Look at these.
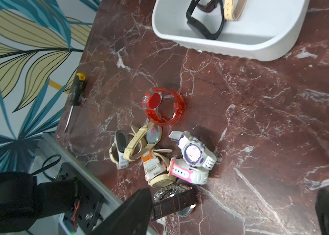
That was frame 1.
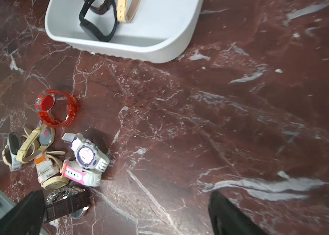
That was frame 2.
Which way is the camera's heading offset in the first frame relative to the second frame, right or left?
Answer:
left
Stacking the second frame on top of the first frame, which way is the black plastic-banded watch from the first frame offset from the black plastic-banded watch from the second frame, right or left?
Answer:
right
